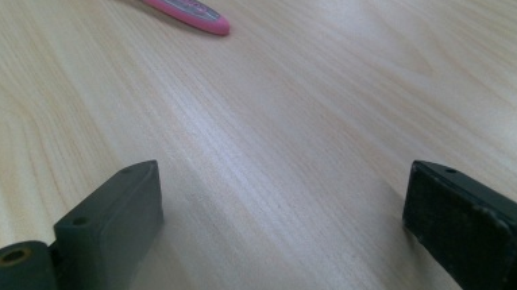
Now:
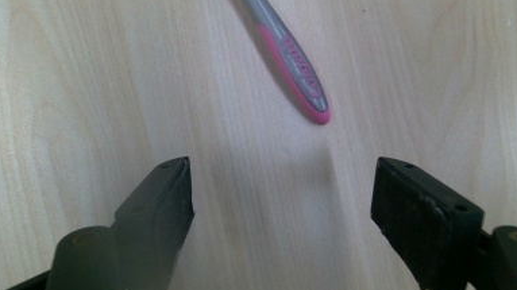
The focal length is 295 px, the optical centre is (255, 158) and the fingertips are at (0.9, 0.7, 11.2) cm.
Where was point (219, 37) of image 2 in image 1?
[123, 20]
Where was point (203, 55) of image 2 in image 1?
[111, 31]
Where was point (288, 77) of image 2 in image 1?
[178, 12]
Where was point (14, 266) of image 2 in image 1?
out of view
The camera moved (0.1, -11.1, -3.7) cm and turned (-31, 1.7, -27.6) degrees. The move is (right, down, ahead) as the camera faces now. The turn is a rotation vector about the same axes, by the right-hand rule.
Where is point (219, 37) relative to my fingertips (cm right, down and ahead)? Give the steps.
In image 1: (123, 20)
Lens distortion: small
Without the rotation = (123, 20) rotated by (31, -1.7, 27.6) degrees = (208, -390)
Shift in y = -390 - 37 = -427 px
Pixels from centre = -390 - 158 = -548 px
Depth = (focal length * move down - pixels from centre * move ahead) / shift = (295 * (-11.1) - (-548) * (-3.7)) / (-427) = (-3274.5 - 2027.6) / (-427) = -5302.1 / (-427) = 12.4 cm
Right of the camera = (x - centre x) * depth / focal length = (219 - 255) * 12.4 / 295 = -1.5 cm
Down from the camera = (y - centre y) * depth / focal length = (37 - 158) * 12.4 / 295 = -5.1 cm
From the fingertips = (right, down, depth) - fingertips = (-1.5, -5.1, 12.4) - (0.9, 0.7, 11.2) = (-2.4, -5.8, 1.2) cm
Would the fingertips close on that exact spot? no
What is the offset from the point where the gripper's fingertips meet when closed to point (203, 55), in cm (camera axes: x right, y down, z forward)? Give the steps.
In image 1: (111, 31)
Lens distortion: small
Without the rotation = (111, 31) rotated by (31, -1.7, 27.6) degrees = (182, -373)
Shift in y = -373 - 55 = -428 px
Pixels from centre = -373 - 158 = -531 px
Depth = (focal length * move down - pixels from centre * move ahead) / shift = (295 * (-11.1) - (-531) * (-3.7)) / (-428) = (-3274.5 - 1964.7) / (-428) = -5239.2 / (-428) = 12.2 cm
Right of the camera = (x - centre x) * depth / focal length = (203 - 255) * 12.2 / 295 = -2.2 cm
Down from the camera = (y - centre y) * depth / focal length = (55 - 158) * 12.2 / 295 = -4.3 cm
From the fingertips = (right, down, depth) - fingertips = (-2.2, -4.3, 12.2) - (0.9, 0.7, 11.2) = (-3.1, -5.0, 1.0) cm
Would the fingertips close on that exact spot? no
